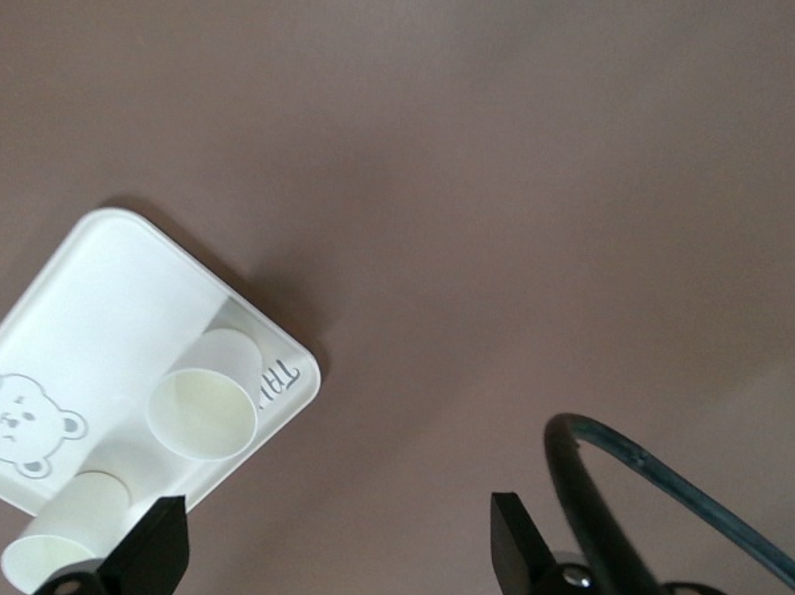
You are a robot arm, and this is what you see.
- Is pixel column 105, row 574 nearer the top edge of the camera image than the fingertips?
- No.
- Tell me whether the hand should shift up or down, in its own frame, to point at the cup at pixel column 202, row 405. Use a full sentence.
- In the gripper frame, the vertical direction toward the cup at pixel column 202, row 405 is down.
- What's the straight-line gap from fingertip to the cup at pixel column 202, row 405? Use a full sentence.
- From the fingertips, the distance to the cup at pixel column 202, row 405 comes to 246 millimetres.
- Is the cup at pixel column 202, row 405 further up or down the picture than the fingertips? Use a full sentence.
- In the picture, the cup at pixel column 202, row 405 appears further up.
